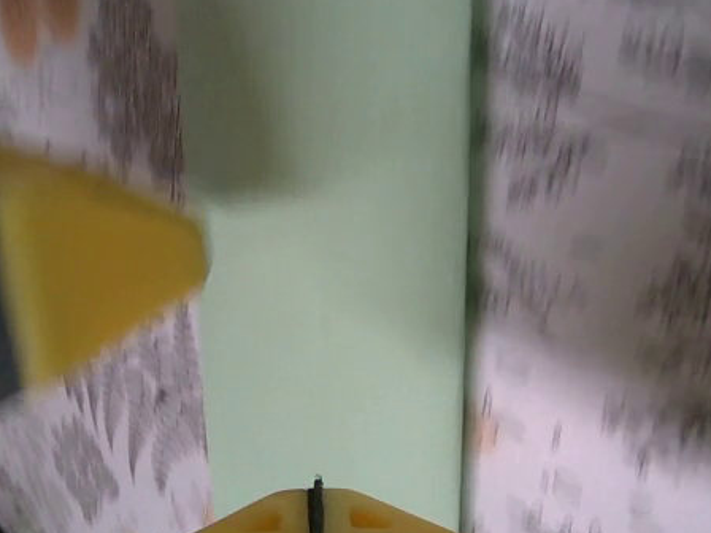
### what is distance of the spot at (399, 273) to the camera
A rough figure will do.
13 cm

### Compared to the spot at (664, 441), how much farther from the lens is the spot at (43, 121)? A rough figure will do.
14 cm

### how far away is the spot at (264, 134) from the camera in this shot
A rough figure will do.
15 cm

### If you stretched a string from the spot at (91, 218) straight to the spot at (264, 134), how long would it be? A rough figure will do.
6 cm

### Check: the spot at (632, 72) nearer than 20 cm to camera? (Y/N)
Y

